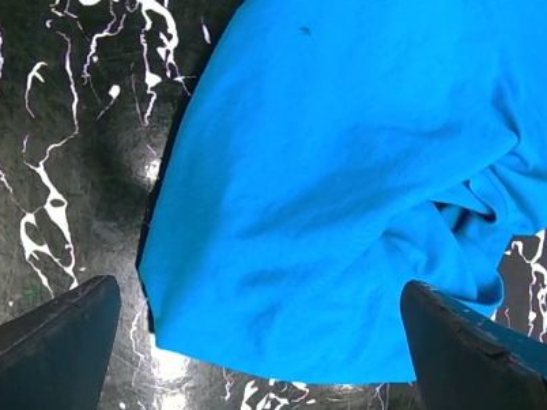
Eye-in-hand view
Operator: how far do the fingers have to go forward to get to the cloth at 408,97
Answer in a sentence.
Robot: Depth-wise, along the approach, the cloth at 408,97 lies in front of the fingers by 17.1 centimetres.
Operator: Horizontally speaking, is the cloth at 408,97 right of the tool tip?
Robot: yes
